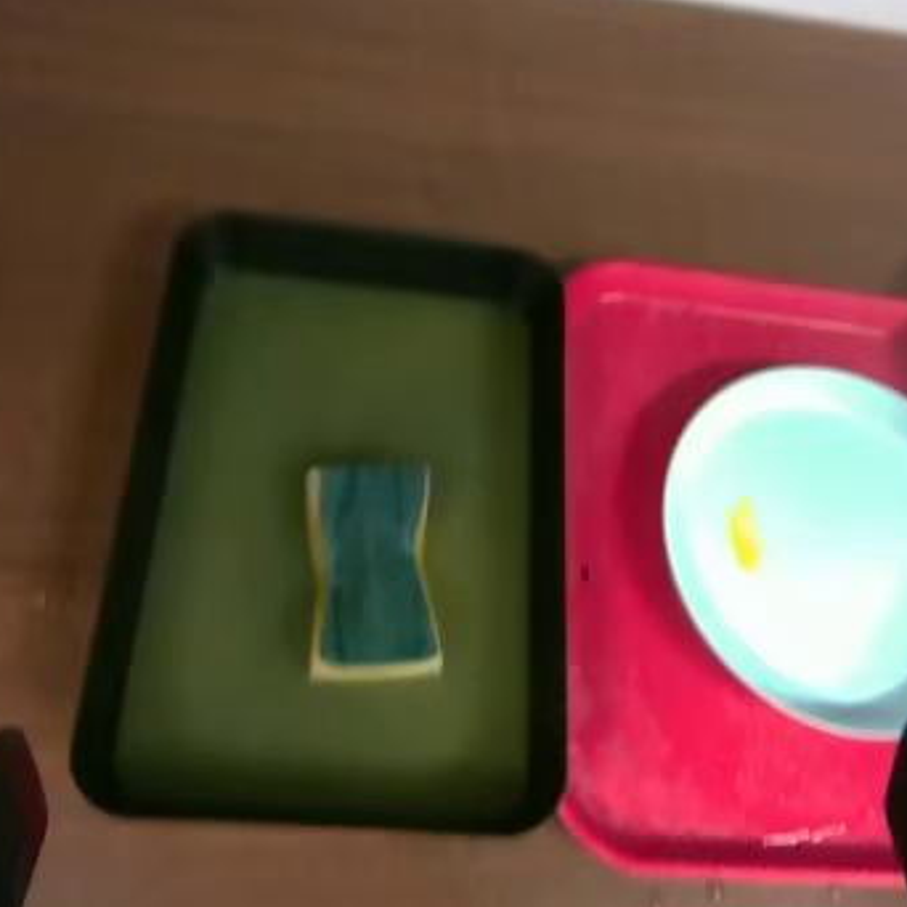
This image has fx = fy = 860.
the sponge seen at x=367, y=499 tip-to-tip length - 9 cm
